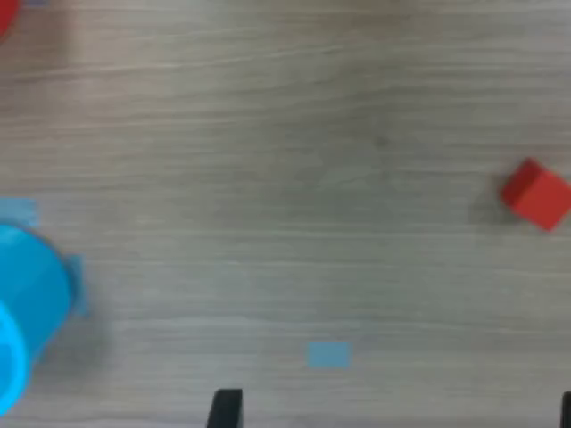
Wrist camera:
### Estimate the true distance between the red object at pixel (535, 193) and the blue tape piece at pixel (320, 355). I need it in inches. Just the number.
6.4

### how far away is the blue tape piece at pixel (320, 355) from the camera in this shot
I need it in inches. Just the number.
14.0

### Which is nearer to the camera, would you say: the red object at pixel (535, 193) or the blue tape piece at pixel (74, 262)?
red object

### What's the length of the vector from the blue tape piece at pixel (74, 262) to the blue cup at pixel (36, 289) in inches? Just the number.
1.5

